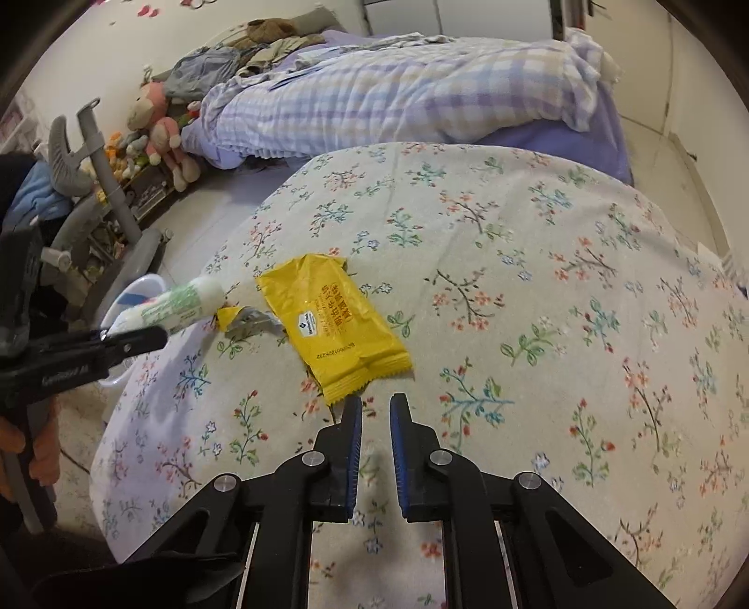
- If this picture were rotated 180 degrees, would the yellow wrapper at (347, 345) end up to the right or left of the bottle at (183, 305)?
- Left
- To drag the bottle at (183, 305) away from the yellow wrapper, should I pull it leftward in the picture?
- Yes
